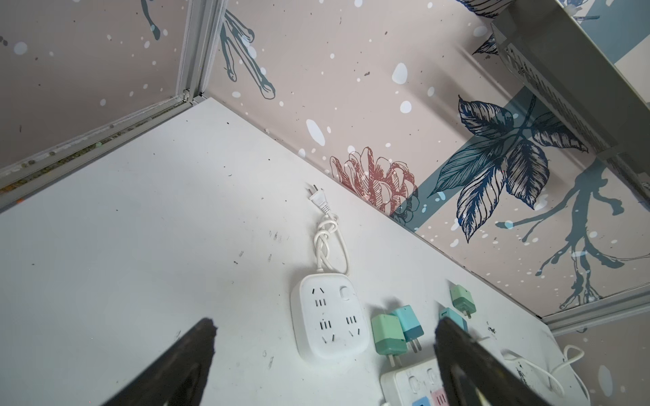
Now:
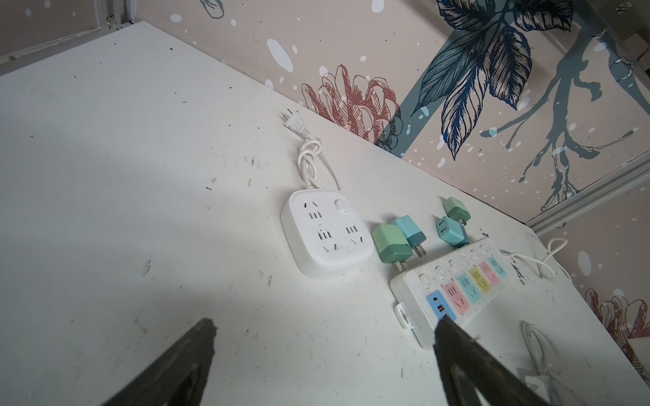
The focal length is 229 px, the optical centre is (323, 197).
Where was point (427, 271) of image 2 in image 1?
[418, 373]
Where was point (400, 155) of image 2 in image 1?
[414, 229]
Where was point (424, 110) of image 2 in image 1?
[440, 194]
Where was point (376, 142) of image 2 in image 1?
[392, 214]
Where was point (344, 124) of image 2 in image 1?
[364, 194]
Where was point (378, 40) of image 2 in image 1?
[403, 133]
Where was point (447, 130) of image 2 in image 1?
[462, 215]
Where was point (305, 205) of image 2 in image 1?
[313, 291]
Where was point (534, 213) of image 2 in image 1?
[552, 310]
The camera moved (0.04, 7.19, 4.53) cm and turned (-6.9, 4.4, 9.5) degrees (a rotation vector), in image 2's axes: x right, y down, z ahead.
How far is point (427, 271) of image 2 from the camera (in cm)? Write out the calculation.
Match in image 1: (418, 373)
Lens distortion: small, but non-square pixels can throw off triangulation
Depth by eye ≈ 29.7 cm
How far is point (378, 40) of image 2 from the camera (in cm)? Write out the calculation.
Match in image 1: (403, 133)
Lens distortion: small, but non-square pixels can throw off triangulation
Depth by eye ≈ 44.5 cm
